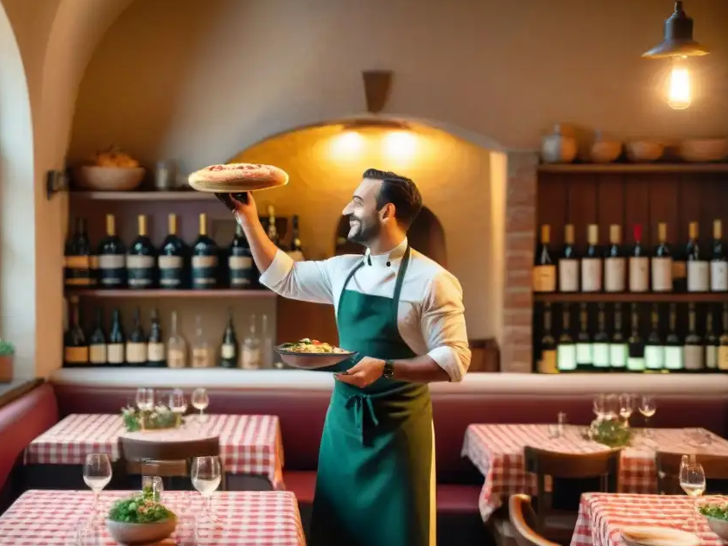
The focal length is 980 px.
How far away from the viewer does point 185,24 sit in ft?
17.9

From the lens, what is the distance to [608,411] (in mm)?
4406

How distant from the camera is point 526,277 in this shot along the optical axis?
5408mm

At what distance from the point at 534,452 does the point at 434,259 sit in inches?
105

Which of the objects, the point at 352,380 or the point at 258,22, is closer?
the point at 352,380

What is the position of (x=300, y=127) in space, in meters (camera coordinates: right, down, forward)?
(-0.35, -0.81, 5.47)

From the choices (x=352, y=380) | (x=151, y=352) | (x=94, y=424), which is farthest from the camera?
(x=151, y=352)

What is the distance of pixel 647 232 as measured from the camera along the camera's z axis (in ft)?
18.5

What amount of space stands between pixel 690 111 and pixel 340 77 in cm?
196

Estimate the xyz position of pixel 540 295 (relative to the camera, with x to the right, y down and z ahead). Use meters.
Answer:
(0.98, 0.12, 5.45)

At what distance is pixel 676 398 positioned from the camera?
16.7ft

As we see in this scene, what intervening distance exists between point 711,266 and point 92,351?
3.43 meters

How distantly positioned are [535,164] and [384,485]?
9.35 ft

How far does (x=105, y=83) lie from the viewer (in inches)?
215

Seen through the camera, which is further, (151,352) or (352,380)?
(151,352)

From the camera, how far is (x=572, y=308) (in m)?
5.70

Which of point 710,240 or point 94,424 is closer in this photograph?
point 94,424

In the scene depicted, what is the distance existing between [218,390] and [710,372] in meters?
2.69

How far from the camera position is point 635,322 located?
5.56 meters

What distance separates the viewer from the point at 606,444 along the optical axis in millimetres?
4082

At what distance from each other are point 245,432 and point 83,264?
1589mm

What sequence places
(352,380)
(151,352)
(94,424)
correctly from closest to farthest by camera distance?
(352,380) < (94,424) < (151,352)

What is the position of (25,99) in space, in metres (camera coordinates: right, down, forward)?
(-1.60, -0.82, 4.59)
